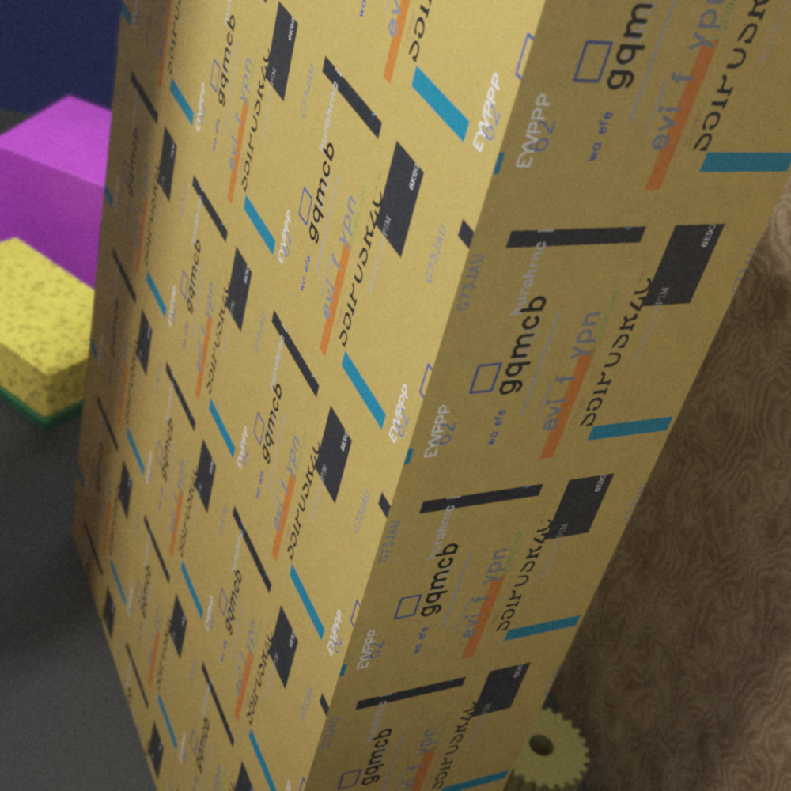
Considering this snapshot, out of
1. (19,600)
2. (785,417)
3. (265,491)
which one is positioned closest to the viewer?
(265,491)

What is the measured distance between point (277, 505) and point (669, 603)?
6.26 inches

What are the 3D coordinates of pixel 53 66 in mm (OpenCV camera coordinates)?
(-618, -594, 2219)

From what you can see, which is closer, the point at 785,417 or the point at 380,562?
the point at 380,562

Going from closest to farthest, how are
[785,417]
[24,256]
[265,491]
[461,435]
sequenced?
[461,435], [265,491], [785,417], [24,256]

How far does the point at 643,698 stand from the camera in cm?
39.0

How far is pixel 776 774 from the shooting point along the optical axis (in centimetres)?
32.2

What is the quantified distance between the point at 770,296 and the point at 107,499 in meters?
0.220

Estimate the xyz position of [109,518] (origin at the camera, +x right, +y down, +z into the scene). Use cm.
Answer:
(-9.5, 4.1, 40.8)

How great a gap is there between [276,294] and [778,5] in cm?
11.9

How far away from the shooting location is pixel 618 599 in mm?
410

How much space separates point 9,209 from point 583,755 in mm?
359

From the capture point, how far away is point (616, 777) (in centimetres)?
40.4

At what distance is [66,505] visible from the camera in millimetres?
474

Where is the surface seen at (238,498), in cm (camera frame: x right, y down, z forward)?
(-3.7, 2.5, 29.3)

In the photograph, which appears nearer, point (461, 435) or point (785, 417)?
point (461, 435)

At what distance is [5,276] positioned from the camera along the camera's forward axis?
528mm

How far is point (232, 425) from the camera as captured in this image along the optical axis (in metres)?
0.292

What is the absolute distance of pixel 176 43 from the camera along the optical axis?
30.3 cm

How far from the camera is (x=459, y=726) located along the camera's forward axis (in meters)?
0.283

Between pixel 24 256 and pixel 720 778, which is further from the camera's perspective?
pixel 24 256

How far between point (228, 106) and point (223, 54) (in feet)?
0.039

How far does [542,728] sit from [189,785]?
125 mm
